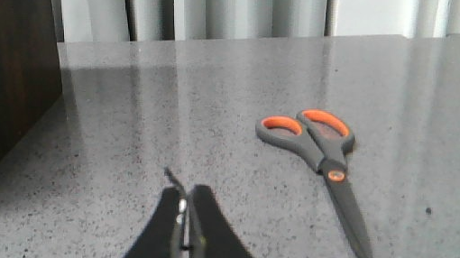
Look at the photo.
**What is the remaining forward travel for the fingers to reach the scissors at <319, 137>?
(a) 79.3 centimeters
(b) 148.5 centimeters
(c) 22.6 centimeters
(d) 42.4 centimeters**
(c)

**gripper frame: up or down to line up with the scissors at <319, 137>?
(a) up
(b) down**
(b)

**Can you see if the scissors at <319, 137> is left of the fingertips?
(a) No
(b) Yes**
(a)

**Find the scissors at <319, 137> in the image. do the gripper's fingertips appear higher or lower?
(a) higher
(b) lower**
(b)

